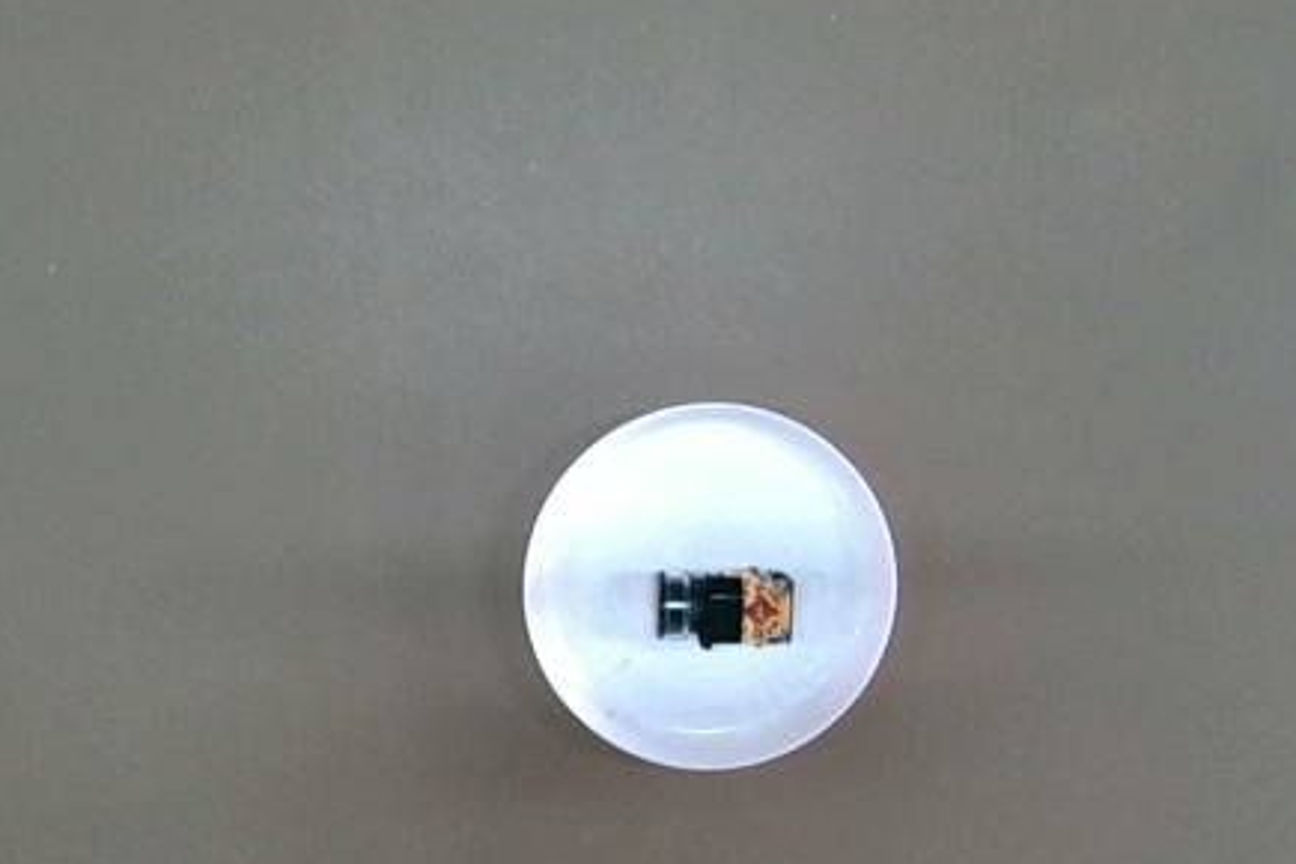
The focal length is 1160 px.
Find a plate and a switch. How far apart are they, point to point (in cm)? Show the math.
Plate: pixel (704, 481), depth ≈ 58.0 cm
Switch: pixel (728, 609), depth ≈ 56.2 cm
Offset in the image plane ≈ 6.4 cm
Depth offset = 58.0 − 56.2 = 1.8 cm
Straight-line distance = √(offset in the image plane² + depth offset²) = √(6.4² + 1.8²) = 6.6 cm
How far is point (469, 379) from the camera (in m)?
0.573
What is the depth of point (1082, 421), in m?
0.581
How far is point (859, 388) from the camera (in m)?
0.577
